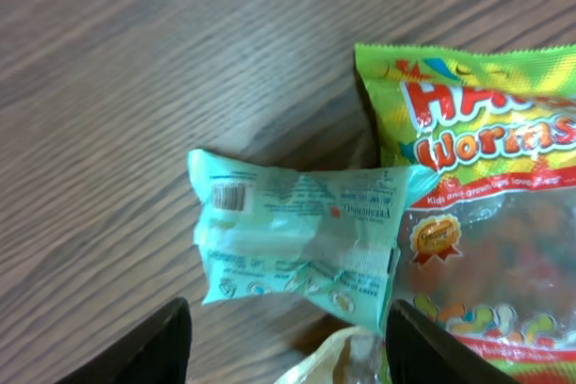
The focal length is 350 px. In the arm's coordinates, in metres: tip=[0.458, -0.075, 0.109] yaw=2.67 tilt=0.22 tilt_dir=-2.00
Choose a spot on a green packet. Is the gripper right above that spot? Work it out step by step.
Green packet: pixel (298, 228)
Going straight down, the gripper lands at: (289, 232)
Gap right in the image ≈ 0.004 m
Gap up in the image ≈ 0.001 m
Image right, in the arm's axes = (cos(yaw), sin(yaw)) = (cos(2.67), sin(2.67)) = (-0.891, 0.454)
Image up, in the arm's axes = (-sin(yaw), cos(yaw)) = (-0.454, -0.891)
Move = gap right × image right + gap up × image up = 0.004 × (-0.891, 0.454) + 0.001 × (-0.454, -0.891) = (-0.004, 0.001) m
Target = tip + move = (0.458, -0.075) + (-0.004, 0.001) = (0.454, -0.074) m
Length of the move = √((-0.004)² + 0.001²) = 0.004 m
Lined up (within 0.02 m)? 0.004 < 0.02, so yes
